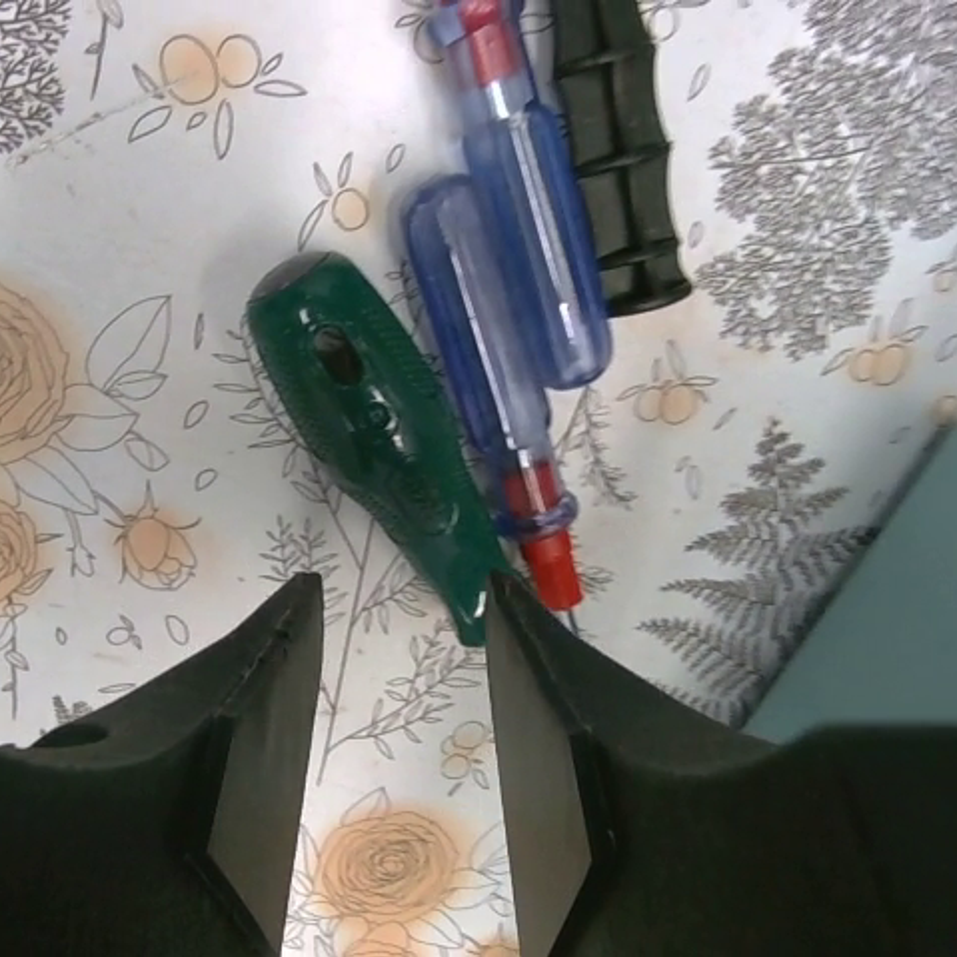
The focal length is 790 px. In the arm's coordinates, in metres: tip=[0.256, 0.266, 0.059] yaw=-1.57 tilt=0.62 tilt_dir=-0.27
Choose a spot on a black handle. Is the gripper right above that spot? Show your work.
Black handle: at (602, 74)
Going straight down, the gripper lands at: (381, 541)
Offset right in the picture ≈ 0.047 m
Offset up in the picture ≈ 0.098 m
Picture right, in the arm's axes = (cos(yaw), sin(yaw)) = (cos(-1.57), sin(-1.57)) = (0.001, -1.000)
Picture up, in the arm's axes = (-sin(yaw), cos(yaw)) = (1.000, 0.001)
Move = offset right × picture right + offset up × picture up = 0.047 × (0.001, -1.000) + 0.098 × (1.000, 0.001) = (0.098, -0.047) m
New position = tip + move = (0.256, 0.266) + (0.098, -0.047) = (0.354, 0.219) m
Length of the move = √(0.098² + (-0.047)²) = 0.109 m
Lined up (within 0.02 m)? 0.109 ≥ 0.02, so no
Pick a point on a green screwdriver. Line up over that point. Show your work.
Green screwdriver: at (358, 390)
Going straight down, the gripper lands at: (381, 541)
Offset right in the picture ≈ -0.006 m
Offset up in the picture ≈ 0.036 m
Picture right, in the arm's axes = (cos(yaw), sin(yaw)) = (cos(-1.57), sin(-1.57)) = (0.001, -1.000)
Picture up, in the arm's axes = (-sin(yaw), cos(yaw)) = (1.000, 0.001)
Move = offset right × picture right + offset up × picture up = -0.006 × (0.001, -1.000) + 0.036 × (1.000, 0.001) = (0.036, 0.006) m
New position = tip + move = (0.256, 0.266) + (0.036, 0.006) = (0.292, 0.272) m
Length of the move = √(0.036² + 0.006²) = 0.036 m
Lined up already (within 0.02 m)? 0.036 ≥ 0.02, so no
